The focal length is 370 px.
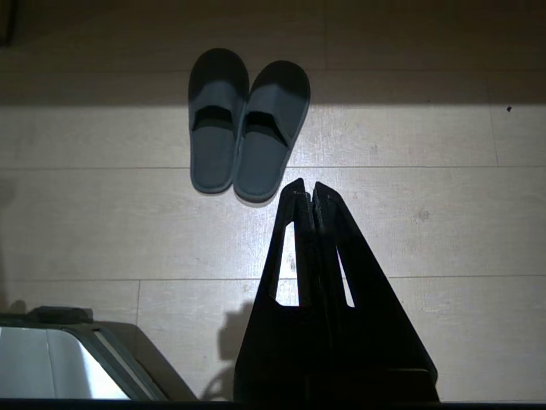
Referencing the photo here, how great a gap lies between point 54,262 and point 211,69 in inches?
16.95

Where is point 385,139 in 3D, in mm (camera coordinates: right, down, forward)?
(209, -122, 676)

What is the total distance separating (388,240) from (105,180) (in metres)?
0.513

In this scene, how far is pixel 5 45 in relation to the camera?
72.2cm

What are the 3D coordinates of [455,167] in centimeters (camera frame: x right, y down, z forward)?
(33.3, -6.9, 66.2)

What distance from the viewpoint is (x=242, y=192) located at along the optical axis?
0.637 meters

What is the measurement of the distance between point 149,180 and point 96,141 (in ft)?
0.413

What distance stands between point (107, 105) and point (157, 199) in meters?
0.211

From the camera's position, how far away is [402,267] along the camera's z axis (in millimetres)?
625

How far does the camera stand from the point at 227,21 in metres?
0.731

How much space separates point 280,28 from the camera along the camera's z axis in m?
0.726

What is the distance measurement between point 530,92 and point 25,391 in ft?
2.959

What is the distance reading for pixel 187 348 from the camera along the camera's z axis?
23.65 inches

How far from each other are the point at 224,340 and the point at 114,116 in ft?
1.481

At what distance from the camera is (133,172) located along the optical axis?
0.668 meters

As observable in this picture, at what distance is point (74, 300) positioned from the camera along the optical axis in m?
0.618

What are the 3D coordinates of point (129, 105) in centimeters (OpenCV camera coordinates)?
(-26.9, -18.7, 69.5)

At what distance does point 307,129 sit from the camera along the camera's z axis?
2.237 ft
